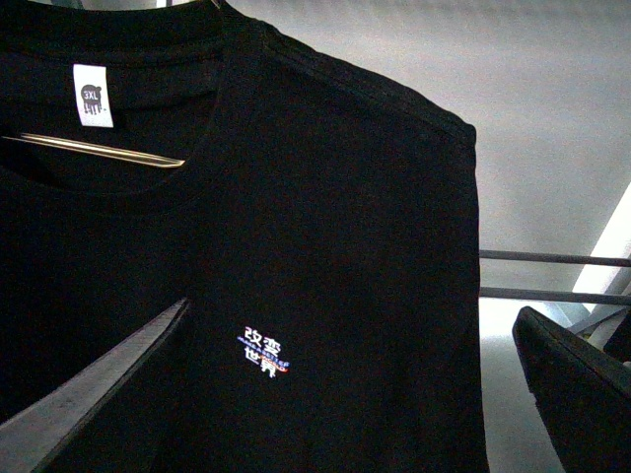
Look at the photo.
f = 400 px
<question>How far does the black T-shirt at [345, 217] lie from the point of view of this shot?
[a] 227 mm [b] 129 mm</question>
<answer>a</answer>
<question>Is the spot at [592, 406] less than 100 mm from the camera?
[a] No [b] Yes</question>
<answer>b</answer>
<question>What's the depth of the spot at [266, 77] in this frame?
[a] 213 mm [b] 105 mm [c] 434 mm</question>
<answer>a</answer>
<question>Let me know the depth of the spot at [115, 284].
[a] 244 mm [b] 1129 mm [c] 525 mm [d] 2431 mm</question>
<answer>a</answer>
